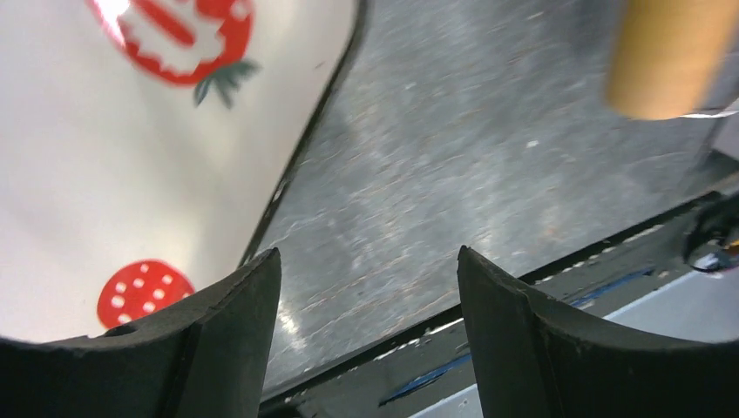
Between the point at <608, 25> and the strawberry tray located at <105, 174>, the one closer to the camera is the strawberry tray located at <105, 174>.
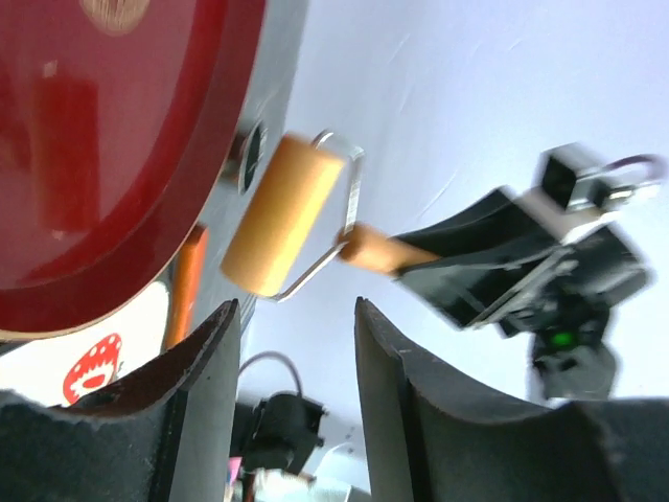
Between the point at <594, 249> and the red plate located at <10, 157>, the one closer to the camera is the red plate located at <10, 157>.
